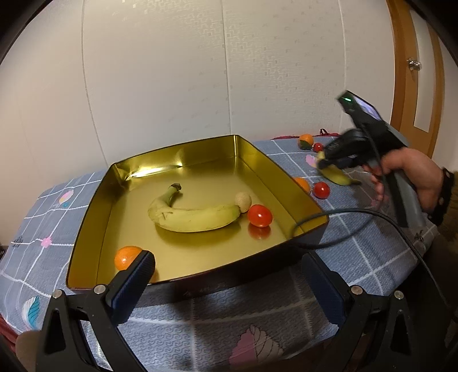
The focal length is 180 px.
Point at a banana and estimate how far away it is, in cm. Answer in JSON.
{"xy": [171, 219], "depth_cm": 20.5}
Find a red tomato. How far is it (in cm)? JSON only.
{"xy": [260, 216], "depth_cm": 21.0}
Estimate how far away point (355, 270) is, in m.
0.154
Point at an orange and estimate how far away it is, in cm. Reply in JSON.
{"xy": [126, 255], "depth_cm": 15.6}
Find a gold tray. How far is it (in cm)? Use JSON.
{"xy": [212, 169], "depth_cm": 34.5}
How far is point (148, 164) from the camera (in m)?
0.338
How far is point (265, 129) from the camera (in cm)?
48.1
